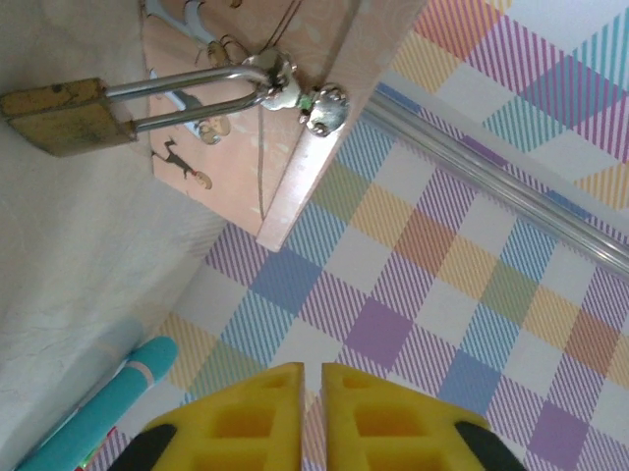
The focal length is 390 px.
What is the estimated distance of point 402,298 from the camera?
64.5cm

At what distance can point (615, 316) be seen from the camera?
0.70 metres

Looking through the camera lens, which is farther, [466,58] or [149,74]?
[466,58]

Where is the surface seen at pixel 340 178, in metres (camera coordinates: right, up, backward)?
(0.054, 0.101, -0.663)

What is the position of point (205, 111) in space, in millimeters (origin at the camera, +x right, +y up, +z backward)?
(-35, 42, -130)

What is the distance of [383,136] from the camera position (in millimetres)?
688

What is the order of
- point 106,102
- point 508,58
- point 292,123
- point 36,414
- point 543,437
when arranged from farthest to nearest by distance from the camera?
point 543,437 > point 508,58 > point 36,414 > point 292,123 > point 106,102

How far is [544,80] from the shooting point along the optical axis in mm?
483

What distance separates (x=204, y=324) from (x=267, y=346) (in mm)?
102

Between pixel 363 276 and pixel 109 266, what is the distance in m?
0.46

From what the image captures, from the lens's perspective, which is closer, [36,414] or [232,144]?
[232,144]

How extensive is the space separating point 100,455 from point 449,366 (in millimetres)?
544

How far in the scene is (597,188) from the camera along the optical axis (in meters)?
0.60

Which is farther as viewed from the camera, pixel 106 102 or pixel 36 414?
pixel 36 414

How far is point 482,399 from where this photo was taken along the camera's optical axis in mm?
636

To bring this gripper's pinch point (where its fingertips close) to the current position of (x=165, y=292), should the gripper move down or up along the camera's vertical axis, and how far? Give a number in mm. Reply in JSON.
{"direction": "down", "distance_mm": 27}

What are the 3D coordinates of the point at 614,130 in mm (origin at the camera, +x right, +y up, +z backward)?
(397, 139, -495)

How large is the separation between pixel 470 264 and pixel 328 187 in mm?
282

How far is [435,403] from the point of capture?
0.227ft

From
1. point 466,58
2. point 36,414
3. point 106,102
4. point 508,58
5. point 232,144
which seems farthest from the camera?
point 466,58

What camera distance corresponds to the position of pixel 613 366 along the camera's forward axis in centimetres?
68.3

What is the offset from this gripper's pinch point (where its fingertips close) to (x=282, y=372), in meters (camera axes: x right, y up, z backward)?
(-0.006, 0.006, 0.010)

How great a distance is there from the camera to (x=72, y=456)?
0.31 meters

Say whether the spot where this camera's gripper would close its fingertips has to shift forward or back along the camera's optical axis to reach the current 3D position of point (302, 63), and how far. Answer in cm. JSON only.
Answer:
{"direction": "forward", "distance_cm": 2.6}

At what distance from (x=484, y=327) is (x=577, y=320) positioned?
185 mm

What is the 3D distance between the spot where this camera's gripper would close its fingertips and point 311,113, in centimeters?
8.4

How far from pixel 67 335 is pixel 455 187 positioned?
0.63 metres
